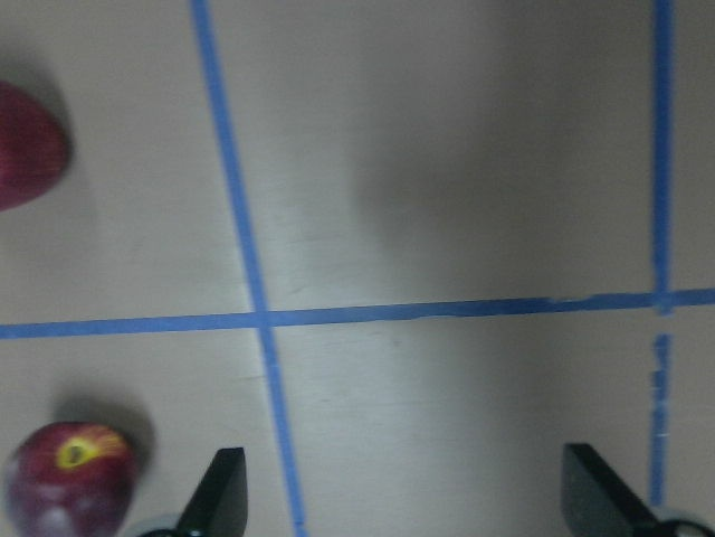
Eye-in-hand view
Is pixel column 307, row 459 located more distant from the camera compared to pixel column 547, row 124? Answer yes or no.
yes
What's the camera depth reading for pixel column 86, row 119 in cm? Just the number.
29.4
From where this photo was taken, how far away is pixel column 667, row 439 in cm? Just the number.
32.5
